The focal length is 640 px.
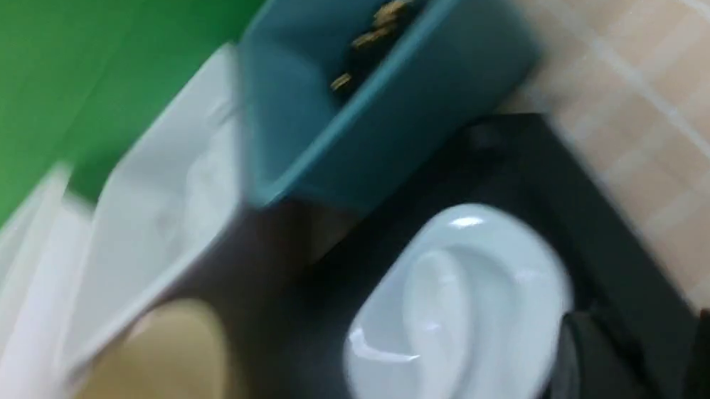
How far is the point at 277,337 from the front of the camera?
1.665 feet

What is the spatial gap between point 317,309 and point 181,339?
0.10 m

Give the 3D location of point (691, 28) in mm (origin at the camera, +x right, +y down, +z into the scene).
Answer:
(185, -94, 343)

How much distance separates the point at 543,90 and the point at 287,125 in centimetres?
19.2

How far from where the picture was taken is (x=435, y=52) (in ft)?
1.19

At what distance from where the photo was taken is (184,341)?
0.46 meters

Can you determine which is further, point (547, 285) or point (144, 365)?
point (144, 365)

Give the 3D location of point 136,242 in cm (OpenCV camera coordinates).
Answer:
(-21.3, 4.2, 65.6)

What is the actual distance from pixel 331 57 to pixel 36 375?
14.34 inches

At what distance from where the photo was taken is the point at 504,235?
33.4 centimetres

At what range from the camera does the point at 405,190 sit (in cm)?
44.6

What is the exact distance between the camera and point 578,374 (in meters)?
0.09

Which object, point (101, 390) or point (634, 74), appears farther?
point (101, 390)

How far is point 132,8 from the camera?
0.65m

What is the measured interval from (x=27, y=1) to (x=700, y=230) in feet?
2.00

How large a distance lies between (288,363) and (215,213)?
0.21 m

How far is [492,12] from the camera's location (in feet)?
1.18

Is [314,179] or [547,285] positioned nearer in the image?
[547,285]

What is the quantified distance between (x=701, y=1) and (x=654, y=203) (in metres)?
0.12

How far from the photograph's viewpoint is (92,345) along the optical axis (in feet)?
1.67

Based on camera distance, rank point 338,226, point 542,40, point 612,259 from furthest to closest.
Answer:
1. point 338,226
2. point 542,40
3. point 612,259

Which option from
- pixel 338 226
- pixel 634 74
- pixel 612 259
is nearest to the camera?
pixel 612 259

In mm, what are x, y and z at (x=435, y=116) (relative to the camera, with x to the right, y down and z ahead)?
(51, -53, 404)
